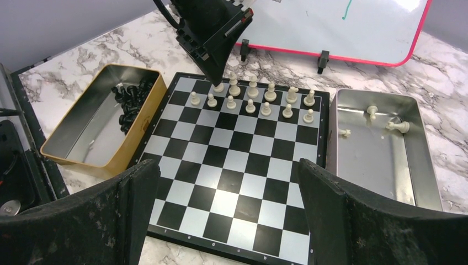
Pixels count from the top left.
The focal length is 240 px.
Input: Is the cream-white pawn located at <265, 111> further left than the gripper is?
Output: nope
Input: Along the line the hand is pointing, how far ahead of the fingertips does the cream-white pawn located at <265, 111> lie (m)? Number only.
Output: 0.193
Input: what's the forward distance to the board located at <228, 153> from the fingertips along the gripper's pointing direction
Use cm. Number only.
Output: 12.5
